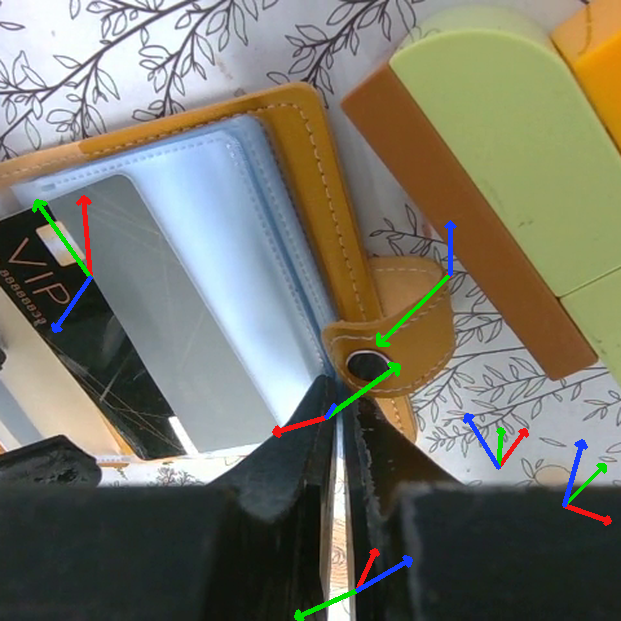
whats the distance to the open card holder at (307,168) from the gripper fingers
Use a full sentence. Right now, the open card holder at (307,168) is 0.059 m from the gripper tips.
